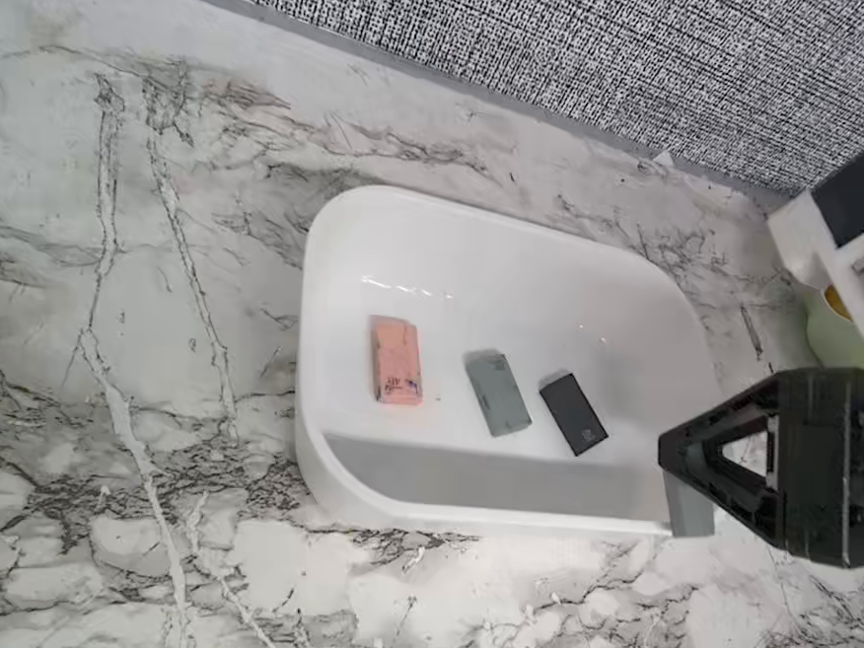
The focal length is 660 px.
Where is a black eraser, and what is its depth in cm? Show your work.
Location: (558, 392)
Edges: (554, 380), (591, 446)
Apparent span = sqrt((591 - 554)^2 + (446 - 380)^2) = 76 px
Physical span: about 4.3 cm
Distance from the camera = focal length * physical span / apparent span = 660 * 4.3 / 76 = 37.3 cm
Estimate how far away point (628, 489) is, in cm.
40.1
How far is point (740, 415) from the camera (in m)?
0.27
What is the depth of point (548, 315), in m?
0.42
